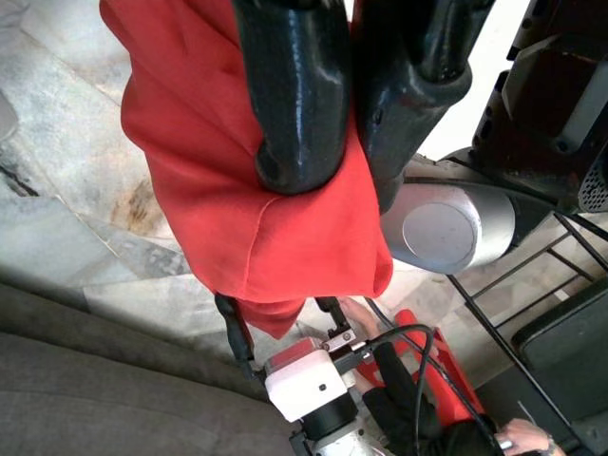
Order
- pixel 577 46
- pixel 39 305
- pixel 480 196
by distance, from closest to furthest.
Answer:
pixel 577 46 < pixel 480 196 < pixel 39 305

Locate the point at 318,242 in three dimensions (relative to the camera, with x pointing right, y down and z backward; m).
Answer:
(0.002, 0.003, -0.078)

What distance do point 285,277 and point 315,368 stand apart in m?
0.178

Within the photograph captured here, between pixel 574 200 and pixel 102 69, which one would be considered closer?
pixel 574 200

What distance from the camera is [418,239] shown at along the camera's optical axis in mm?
293

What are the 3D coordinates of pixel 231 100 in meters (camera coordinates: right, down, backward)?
(-0.018, -0.030, -0.089)

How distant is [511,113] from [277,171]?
217 millimetres

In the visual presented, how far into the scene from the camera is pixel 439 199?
0.884 feet

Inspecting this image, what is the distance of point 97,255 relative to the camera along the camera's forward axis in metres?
0.948

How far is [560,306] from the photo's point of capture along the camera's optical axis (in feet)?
3.418

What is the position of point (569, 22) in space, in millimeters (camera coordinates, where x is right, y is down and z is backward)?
(139, -109, -198)

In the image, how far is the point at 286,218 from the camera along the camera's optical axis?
7.7 cm

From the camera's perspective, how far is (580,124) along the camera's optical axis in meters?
0.197

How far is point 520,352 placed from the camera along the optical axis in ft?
3.579

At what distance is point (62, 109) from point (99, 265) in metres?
0.412

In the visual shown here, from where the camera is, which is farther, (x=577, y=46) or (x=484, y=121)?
(x=484, y=121)

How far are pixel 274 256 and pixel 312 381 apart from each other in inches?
7.39

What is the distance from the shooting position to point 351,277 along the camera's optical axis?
7.9 centimetres

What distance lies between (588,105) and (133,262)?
40.19 inches

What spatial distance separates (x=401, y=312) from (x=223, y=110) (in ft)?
4.831

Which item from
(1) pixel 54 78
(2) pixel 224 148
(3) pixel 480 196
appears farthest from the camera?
(1) pixel 54 78

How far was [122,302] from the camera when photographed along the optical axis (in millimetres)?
1067
